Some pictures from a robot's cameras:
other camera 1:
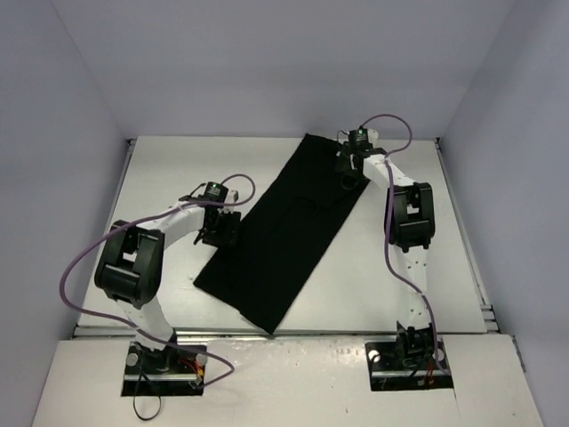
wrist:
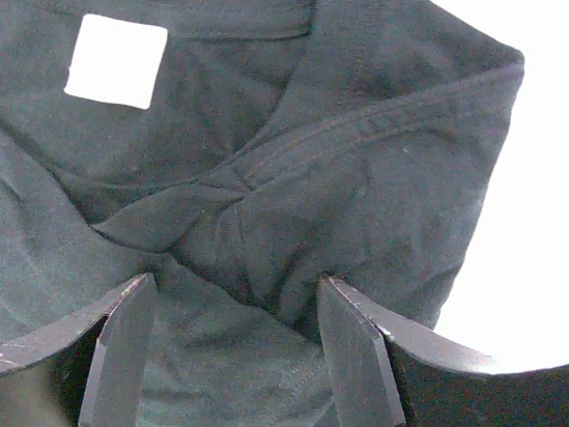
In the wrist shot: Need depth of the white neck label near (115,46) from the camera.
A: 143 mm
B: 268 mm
A
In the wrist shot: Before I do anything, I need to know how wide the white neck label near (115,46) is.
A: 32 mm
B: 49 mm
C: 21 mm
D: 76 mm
A
